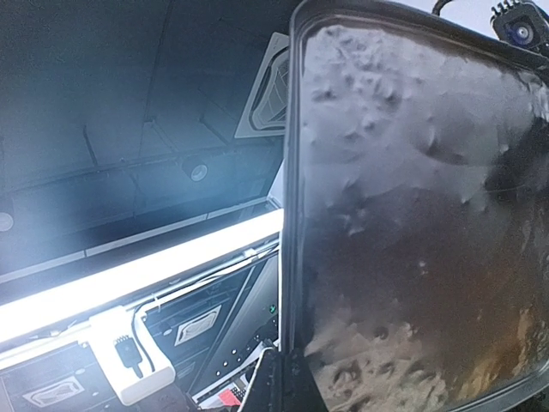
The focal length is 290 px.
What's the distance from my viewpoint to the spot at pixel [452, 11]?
45.1 cm
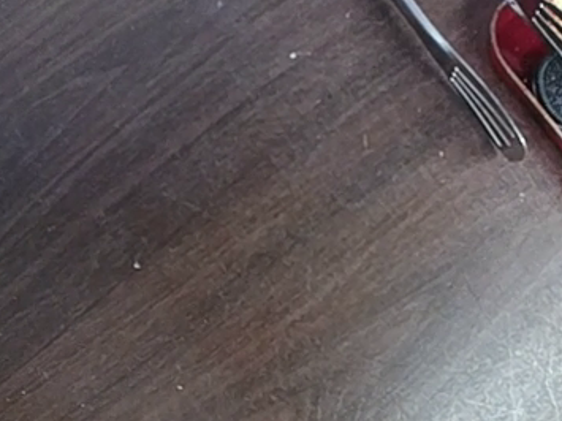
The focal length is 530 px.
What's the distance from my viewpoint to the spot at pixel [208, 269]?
25.2 cm
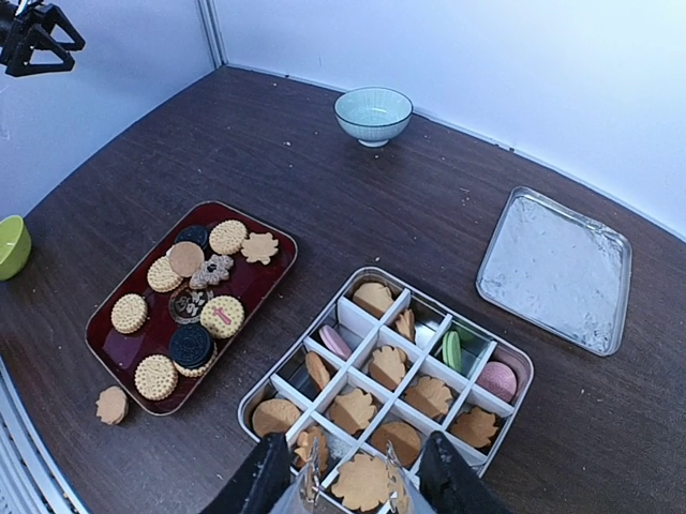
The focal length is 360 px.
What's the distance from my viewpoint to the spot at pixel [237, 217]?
43.1 cm
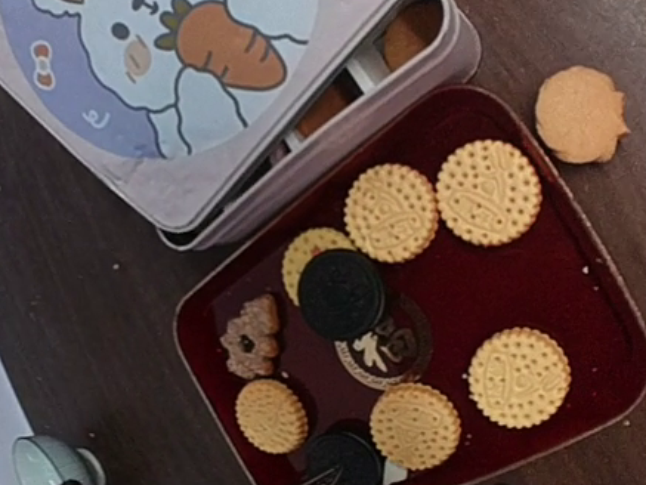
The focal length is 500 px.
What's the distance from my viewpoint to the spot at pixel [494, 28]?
21.5 cm
